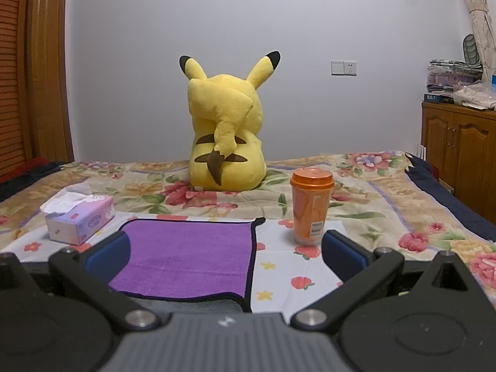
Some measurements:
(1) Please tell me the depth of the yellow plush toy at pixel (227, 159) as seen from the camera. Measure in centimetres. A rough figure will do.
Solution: Around 86 centimetres.
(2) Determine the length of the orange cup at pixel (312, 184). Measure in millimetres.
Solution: Around 148 millimetres.
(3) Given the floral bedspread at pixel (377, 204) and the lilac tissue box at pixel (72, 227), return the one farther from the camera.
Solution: The floral bedspread.
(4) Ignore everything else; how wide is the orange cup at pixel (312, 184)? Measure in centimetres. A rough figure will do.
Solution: Around 7 centimetres.
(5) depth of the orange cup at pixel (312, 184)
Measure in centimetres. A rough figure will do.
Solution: Around 50 centimetres.
